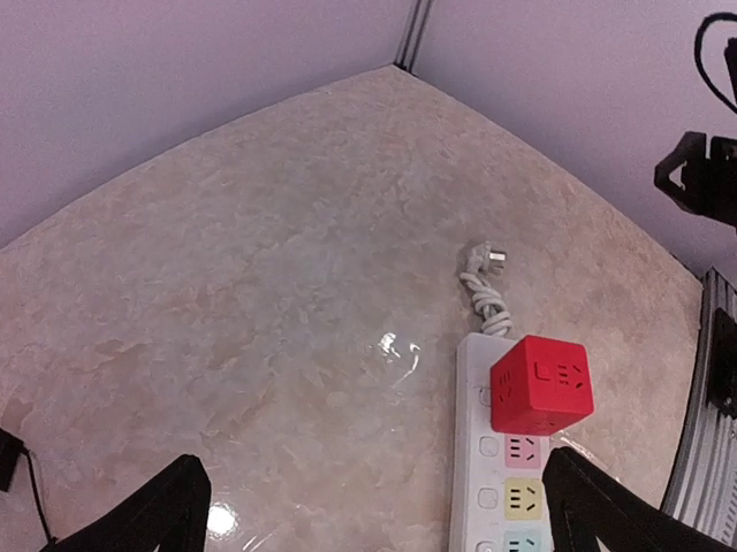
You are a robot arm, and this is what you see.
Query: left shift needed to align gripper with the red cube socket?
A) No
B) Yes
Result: A) No
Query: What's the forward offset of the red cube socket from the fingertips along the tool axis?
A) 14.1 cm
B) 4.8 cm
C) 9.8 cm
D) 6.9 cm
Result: A) 14.1 cm
